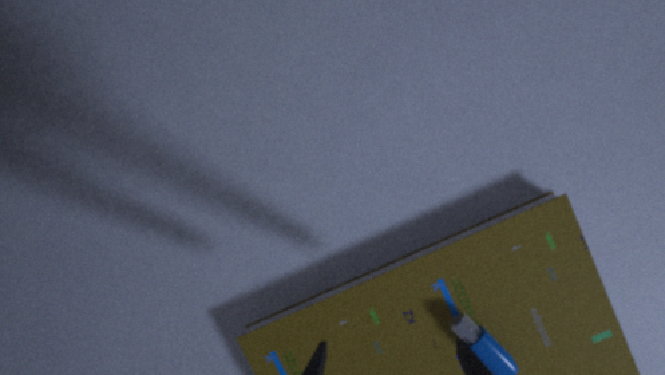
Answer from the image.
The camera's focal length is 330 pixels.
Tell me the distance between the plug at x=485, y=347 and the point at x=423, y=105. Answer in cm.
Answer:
15.1 cm
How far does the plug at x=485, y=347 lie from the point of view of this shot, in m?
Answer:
0.183 m
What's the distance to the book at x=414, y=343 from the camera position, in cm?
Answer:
20.2 cm
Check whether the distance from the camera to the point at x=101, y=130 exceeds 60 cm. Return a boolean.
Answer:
false
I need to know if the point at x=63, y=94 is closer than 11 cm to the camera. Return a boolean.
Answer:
false
